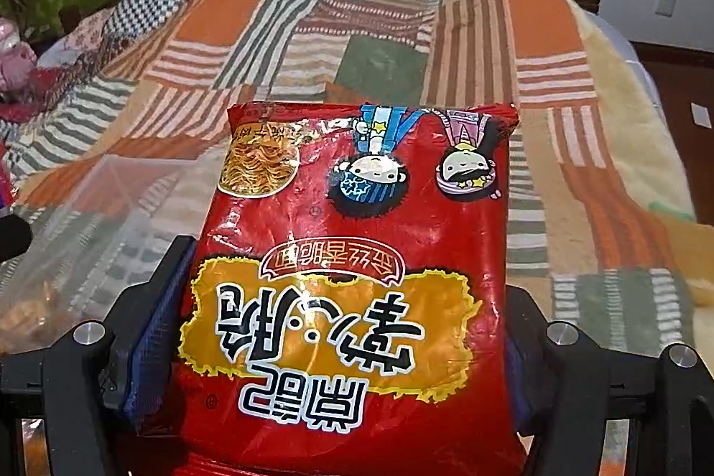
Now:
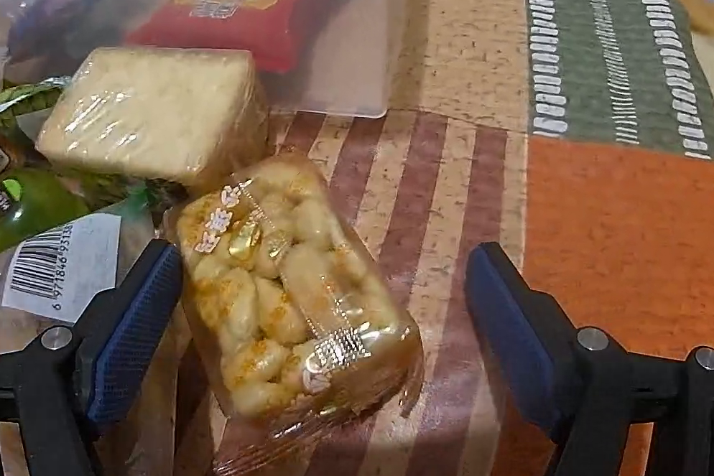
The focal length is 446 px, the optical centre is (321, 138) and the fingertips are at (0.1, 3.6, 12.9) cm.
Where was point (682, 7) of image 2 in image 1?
[687, 287]
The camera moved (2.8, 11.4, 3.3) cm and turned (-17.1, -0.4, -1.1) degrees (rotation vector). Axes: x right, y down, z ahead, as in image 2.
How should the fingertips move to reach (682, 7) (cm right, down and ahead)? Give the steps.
Match in image 1: (687, 287)
Lens distortion: too large to triangulate
Estimated depth ≈ 18.2 cm
Right of the camera ≈ 20.5 cm
Down from the camera ≈ -7.4 cm
Offset = (right, down, depth) − fingertips = (20.5, -7.4, 18.2) − (0.1, 3.6, 12.9) = (20.4, -11.0, 5.3) cm
Would the fingertips close on that exact spot? no
